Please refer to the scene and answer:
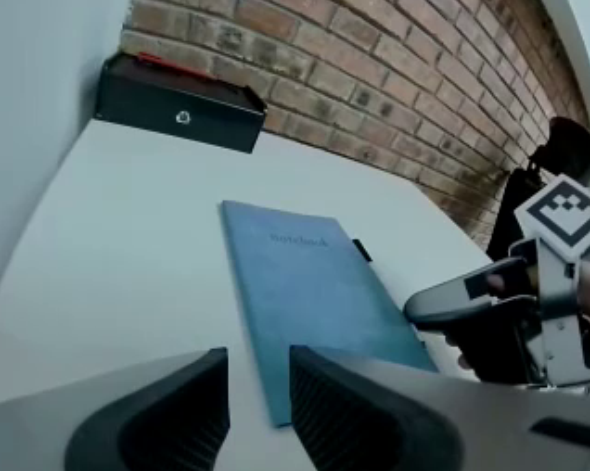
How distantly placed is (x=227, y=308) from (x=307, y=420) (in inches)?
4.36

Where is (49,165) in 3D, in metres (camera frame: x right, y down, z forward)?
(-0.263, -0.072, 0.228)

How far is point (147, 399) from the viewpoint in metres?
0.065

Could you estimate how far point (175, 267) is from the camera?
0.657ft

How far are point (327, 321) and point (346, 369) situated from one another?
132mm

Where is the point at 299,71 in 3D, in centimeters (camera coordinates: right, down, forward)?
(1.6, -32.5, 50.6)

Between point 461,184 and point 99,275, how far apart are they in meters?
1.111

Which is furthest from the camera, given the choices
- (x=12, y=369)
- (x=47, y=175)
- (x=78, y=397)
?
(x=47, y=175)

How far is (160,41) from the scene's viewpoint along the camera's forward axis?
0.376 m

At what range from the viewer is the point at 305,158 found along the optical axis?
538mm

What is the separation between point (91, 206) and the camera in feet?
0.655

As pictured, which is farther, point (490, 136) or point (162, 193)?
point (490, 136)

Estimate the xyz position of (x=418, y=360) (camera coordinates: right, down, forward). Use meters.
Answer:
(0.109, 0.109, 0.231)

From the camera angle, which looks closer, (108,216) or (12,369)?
(12,369)

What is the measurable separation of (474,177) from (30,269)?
1.206m

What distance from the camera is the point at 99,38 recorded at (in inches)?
10.46

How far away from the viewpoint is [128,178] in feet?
0.820

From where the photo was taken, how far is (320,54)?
49.6 cm

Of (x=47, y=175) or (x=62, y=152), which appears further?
(x=62, y=152)

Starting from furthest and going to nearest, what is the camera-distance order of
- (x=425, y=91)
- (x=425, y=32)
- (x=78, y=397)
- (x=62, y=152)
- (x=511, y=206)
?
(x=511, y=206) > (x=425, y=91) > (x=425, y=32) > (x=62, y=152) > (x=78, y=397)

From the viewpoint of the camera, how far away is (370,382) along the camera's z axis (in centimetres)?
7.8

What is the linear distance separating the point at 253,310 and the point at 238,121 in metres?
0.298

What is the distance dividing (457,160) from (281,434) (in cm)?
97.3
